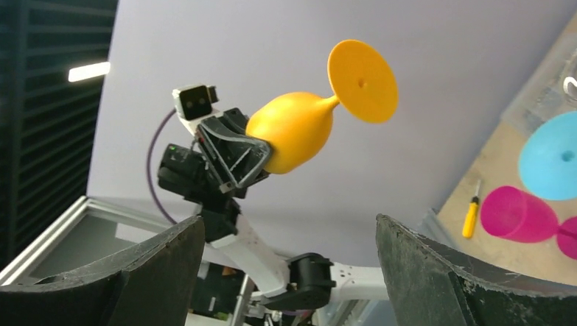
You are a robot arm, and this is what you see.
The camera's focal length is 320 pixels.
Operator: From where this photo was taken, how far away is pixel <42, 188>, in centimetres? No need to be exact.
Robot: About 273 cm.
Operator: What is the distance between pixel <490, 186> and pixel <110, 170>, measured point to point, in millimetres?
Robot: Approximately 947 mm.
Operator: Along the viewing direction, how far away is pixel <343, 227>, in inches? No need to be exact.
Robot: 37 in or so.
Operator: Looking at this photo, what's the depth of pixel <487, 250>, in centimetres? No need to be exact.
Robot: Estimated at 69 cm.
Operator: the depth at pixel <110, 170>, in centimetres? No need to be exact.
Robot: 84 cm from the camera.
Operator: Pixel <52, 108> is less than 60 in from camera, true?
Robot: no
